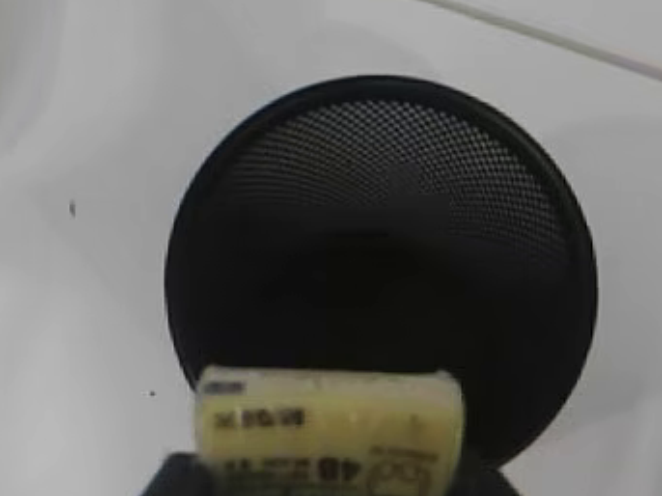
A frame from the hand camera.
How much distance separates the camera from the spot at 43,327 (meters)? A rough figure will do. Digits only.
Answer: 0.28
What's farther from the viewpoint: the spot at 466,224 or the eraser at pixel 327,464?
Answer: spot at 466,224
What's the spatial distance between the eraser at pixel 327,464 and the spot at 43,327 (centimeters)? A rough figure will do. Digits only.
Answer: 19
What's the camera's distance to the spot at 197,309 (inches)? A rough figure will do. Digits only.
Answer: 8
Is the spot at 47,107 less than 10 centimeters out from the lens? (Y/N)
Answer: N
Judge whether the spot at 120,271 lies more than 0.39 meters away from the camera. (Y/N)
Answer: N
